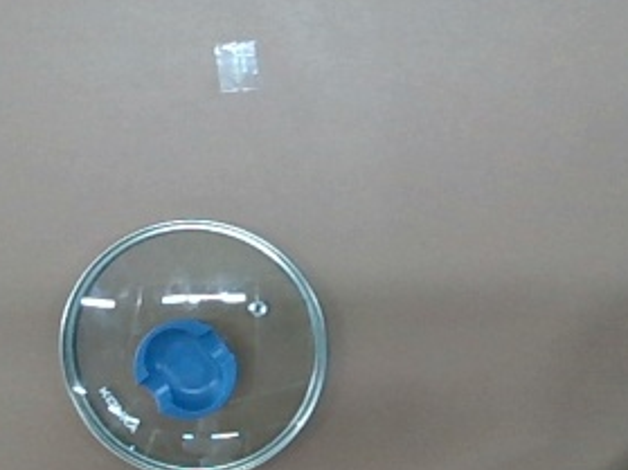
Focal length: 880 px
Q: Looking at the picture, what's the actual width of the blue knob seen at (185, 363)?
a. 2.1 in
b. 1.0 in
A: a
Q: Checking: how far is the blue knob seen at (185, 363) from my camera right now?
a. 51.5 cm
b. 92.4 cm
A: a
